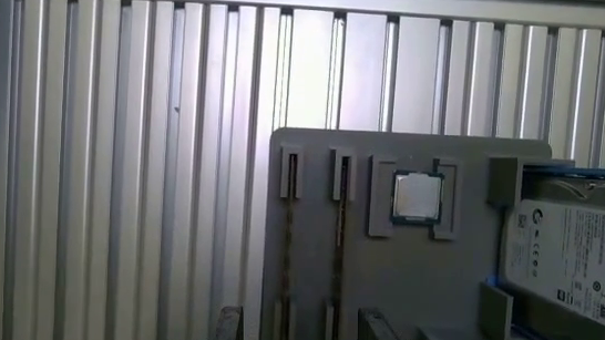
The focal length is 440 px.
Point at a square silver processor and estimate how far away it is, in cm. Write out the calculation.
Location: (418, 191)
Edge pixels: (415, 222), (418, 172)
Apparent span = sqrt((418 - 415)^2 + (222 - 172)^2) = 50 px
Physical span ≈ 3.5 cm
Depth = focal length * physical span / apparent span = 440 * 3.5 / 50 = 30.8 cm
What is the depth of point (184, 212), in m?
0.33
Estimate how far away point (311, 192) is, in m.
0.32
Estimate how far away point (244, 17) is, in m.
0.32
